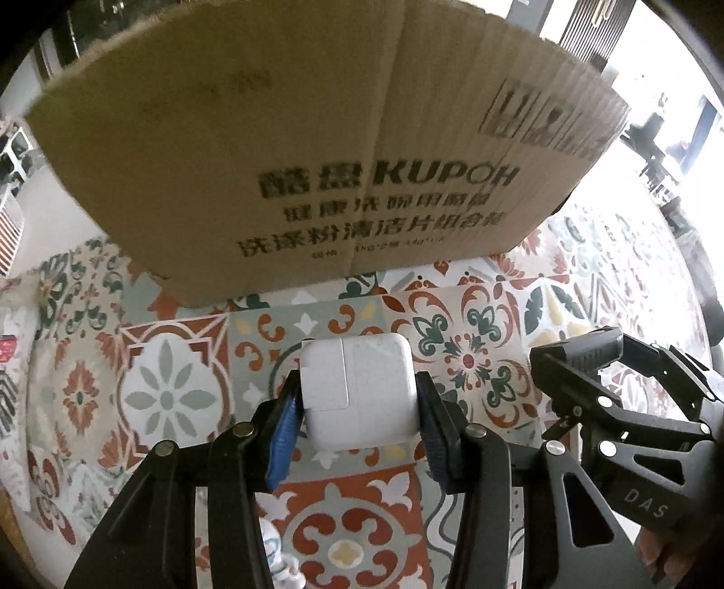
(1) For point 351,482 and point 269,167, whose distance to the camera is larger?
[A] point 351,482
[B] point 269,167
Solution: A
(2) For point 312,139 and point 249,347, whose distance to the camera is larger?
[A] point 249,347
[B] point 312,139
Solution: A
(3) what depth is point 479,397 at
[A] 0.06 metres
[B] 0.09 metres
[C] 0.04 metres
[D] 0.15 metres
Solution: D
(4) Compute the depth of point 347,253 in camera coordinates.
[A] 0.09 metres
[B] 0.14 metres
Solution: B
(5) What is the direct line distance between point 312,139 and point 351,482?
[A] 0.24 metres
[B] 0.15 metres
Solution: B
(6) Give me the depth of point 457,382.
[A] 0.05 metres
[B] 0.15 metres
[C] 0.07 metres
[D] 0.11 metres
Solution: B
